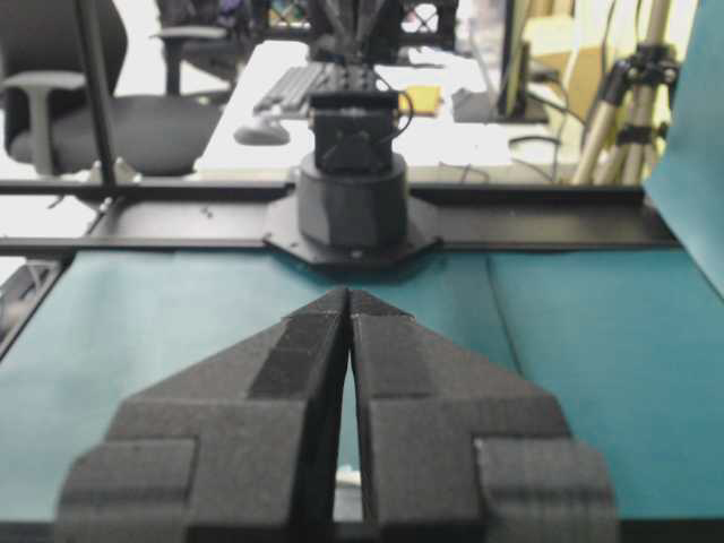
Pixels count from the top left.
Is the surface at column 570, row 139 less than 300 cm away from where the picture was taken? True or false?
True.

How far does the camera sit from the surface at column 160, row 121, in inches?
About 60.4 in.

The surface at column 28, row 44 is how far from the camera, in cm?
About 141.2 cm.

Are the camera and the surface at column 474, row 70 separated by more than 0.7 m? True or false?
True.

